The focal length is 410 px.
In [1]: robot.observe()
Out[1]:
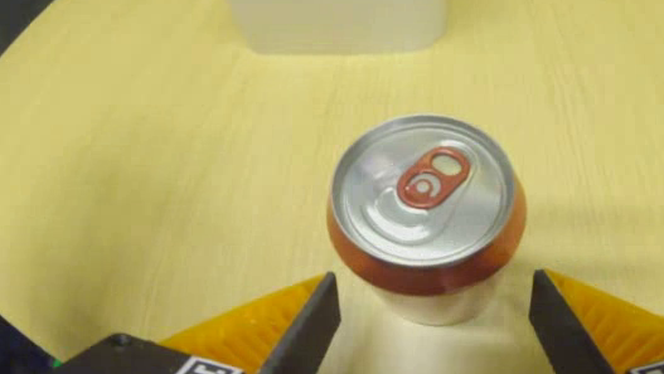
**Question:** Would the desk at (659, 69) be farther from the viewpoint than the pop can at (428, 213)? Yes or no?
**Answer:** yes

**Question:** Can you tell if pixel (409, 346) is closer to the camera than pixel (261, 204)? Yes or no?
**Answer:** yes

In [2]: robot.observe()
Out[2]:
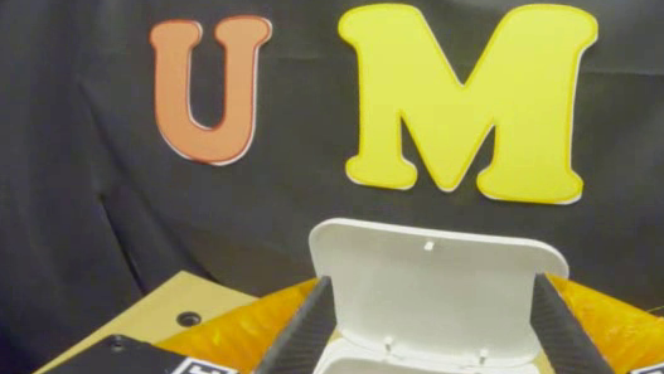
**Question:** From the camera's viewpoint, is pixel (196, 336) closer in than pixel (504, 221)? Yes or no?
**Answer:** yes

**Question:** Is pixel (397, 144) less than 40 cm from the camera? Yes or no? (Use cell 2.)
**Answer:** no

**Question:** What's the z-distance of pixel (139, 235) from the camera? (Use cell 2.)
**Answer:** 100 cm

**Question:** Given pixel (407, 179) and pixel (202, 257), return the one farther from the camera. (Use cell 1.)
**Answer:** pixel (202, 257)

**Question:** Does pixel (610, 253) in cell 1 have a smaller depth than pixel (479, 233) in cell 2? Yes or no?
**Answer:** yes

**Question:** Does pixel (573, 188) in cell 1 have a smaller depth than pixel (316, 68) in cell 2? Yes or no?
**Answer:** yes

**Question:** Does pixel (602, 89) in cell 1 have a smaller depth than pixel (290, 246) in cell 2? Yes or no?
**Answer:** yes

